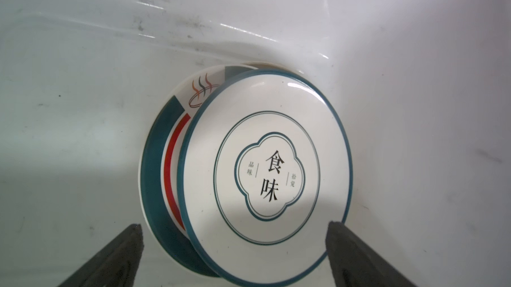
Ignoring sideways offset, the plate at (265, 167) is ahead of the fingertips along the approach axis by 86 millimeters.
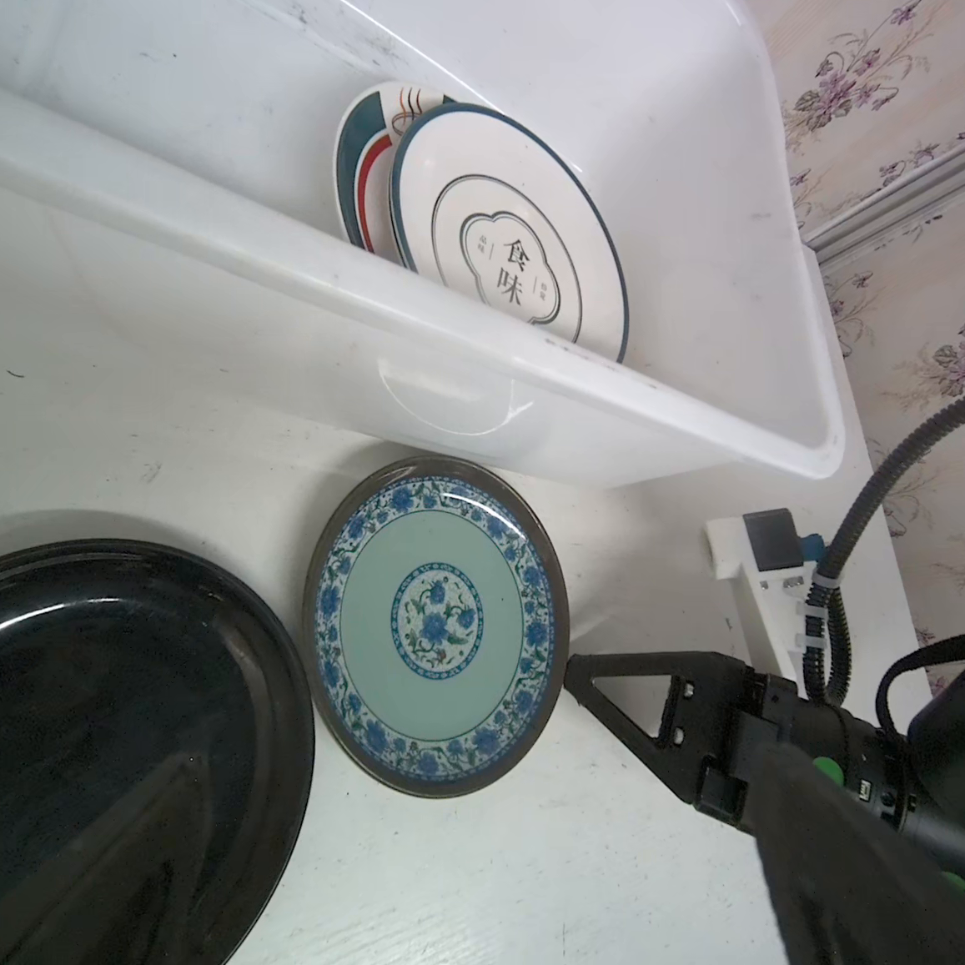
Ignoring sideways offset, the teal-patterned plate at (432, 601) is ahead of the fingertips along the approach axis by 165 millimeters.
